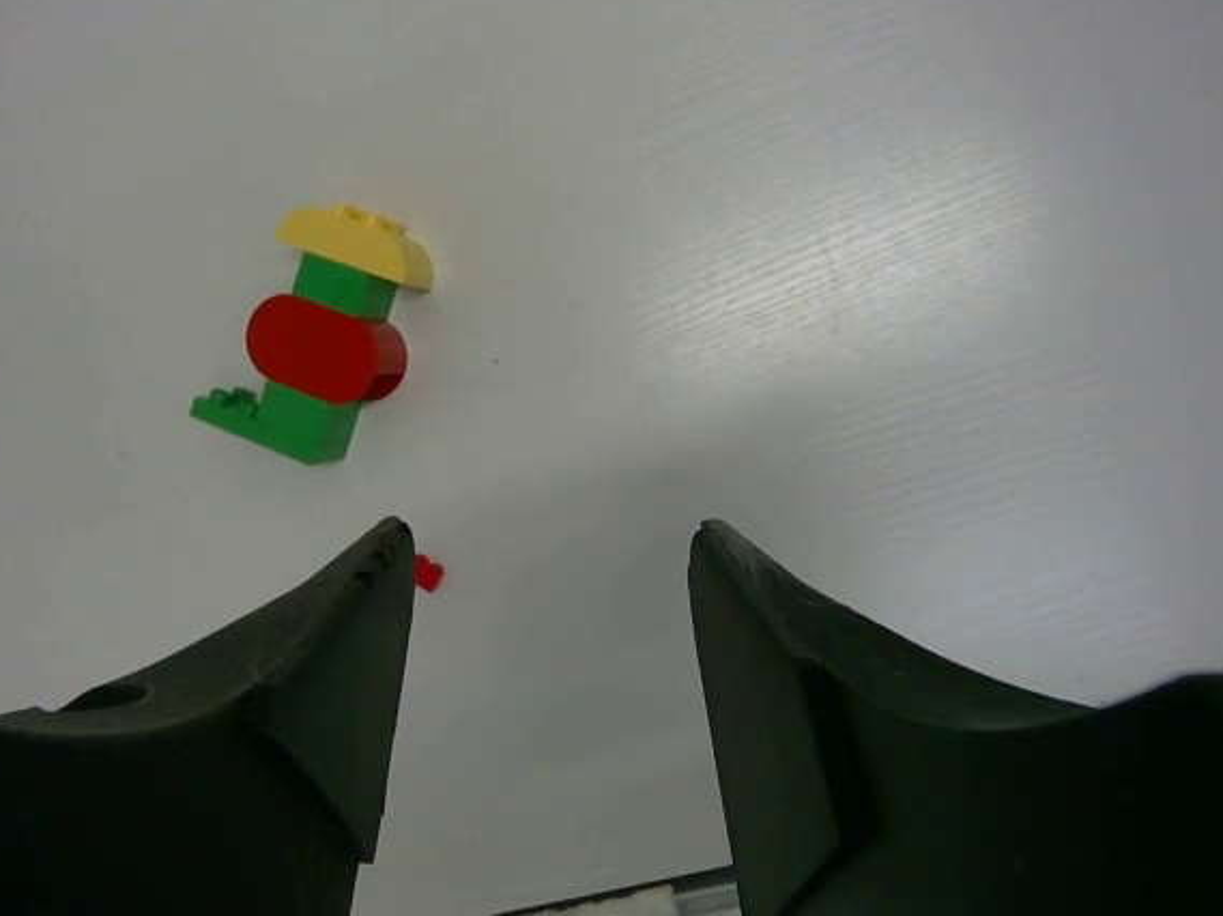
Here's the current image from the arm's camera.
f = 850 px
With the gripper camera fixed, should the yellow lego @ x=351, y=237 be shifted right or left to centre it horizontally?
right
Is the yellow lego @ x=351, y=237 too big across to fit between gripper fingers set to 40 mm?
Nope
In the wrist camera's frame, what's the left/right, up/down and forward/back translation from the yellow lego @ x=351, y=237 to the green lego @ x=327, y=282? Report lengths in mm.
10 left, 18 down, 4 forward
